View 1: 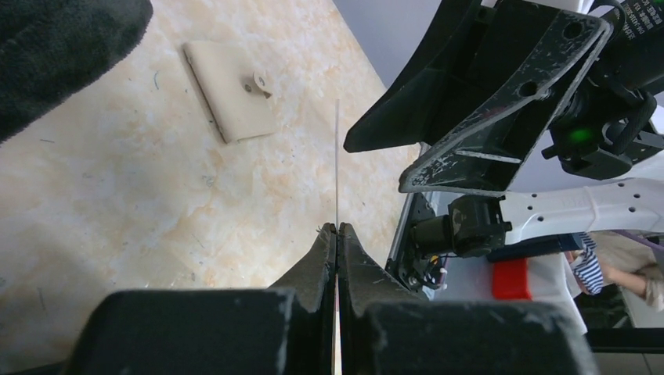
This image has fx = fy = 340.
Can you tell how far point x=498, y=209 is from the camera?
Depth: 0.48 metres.
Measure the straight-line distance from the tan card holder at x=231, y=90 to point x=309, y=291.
About 0.31 metres apart.
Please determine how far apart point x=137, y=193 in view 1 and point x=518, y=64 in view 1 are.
I'd say 0.28 metres.
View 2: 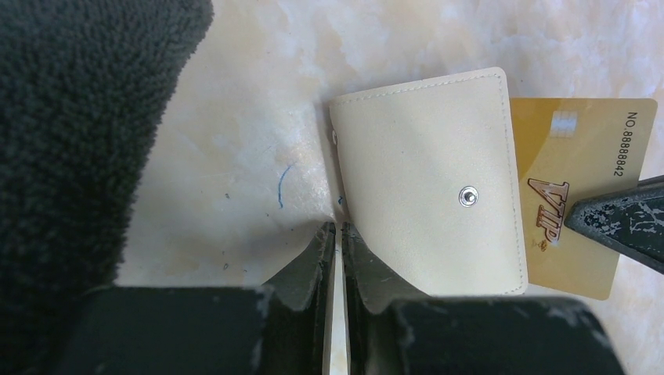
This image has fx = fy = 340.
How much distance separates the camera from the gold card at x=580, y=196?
Around 0.14 metres.
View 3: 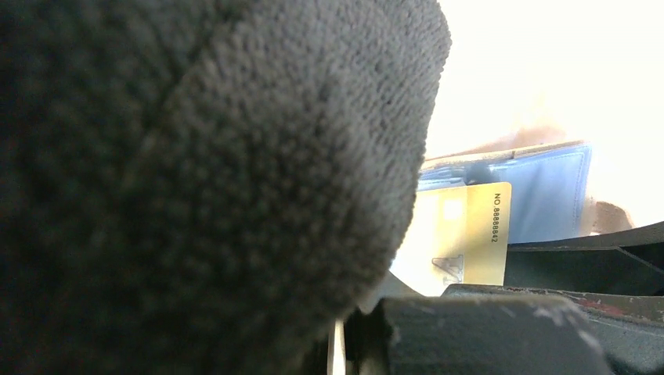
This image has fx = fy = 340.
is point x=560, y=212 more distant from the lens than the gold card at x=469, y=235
yes
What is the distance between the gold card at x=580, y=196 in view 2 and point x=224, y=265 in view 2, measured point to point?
Straight line: 0.15 metres.
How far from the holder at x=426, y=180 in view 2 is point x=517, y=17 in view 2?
The distance is about 0.12 metres.
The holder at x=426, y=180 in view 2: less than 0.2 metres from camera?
yes
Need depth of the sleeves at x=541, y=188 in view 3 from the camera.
It's 0.18 metres away.
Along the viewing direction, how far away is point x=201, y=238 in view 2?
About 0.13 metres.
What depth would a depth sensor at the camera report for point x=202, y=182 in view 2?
Depth: 0.13 metres.
